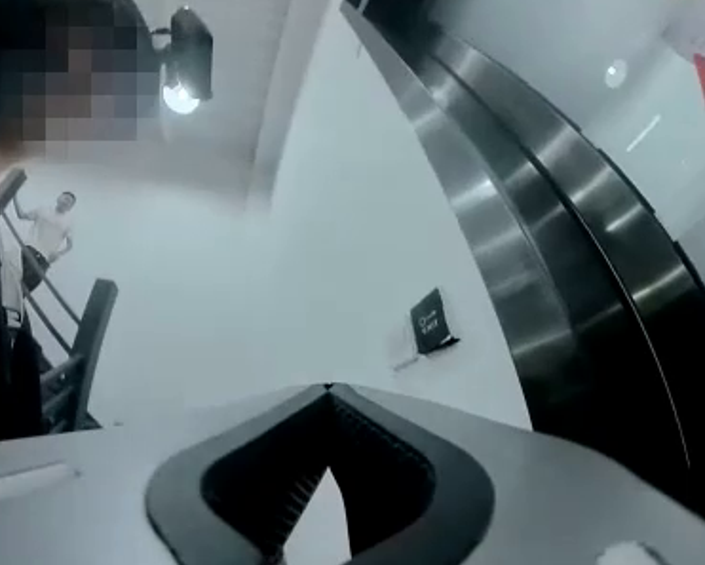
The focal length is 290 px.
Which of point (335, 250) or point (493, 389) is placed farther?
point (335, 250)

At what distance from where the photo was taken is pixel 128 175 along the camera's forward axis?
3.640 metres

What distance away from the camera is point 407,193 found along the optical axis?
0.615m

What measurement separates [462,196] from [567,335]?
22.9 cm

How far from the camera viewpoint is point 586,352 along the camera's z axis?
0.219m

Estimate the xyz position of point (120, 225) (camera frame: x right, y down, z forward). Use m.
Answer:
(-3.245, -0.731, 3.273)

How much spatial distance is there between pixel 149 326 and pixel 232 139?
11.638 feet

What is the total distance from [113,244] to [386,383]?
419.0 centimetres

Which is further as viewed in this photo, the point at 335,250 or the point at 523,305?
the point at 335,250

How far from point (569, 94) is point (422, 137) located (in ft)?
1.025

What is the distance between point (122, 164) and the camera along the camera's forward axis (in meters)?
3.675

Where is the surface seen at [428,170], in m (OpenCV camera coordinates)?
(0.157, -0.225, 0.546)

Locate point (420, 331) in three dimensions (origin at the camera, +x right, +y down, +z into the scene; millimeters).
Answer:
(118, 87, 494)

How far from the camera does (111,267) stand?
300.1 centimetres

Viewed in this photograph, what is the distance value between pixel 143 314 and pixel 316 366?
3.017 meters

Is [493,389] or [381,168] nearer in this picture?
[493,389]

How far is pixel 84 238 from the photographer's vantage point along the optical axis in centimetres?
298.2

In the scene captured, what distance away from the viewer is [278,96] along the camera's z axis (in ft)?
11.522

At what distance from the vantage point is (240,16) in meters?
2.955

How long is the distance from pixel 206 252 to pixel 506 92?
3.834 meters

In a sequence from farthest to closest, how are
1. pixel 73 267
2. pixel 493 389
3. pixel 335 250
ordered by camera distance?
1. pixel 73 267
2. pixel 335 250
3. pixel 493 389

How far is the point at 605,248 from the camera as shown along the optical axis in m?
0.357

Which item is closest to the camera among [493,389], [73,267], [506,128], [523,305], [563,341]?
[563,341]
